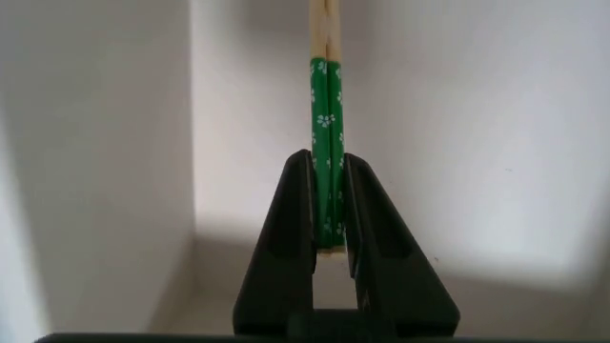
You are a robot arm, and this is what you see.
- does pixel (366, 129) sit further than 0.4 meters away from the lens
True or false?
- false
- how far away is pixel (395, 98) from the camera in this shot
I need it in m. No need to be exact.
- Roughly 0.20 meters.
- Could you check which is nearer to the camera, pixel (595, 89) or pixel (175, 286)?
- That's pixel (595, 89).
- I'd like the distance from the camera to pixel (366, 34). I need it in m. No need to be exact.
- Pixel (366, 34) sits about 0.19 meters away.
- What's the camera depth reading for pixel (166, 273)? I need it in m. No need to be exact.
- Roughly 0.22 meters.
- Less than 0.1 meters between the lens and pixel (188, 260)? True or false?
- false
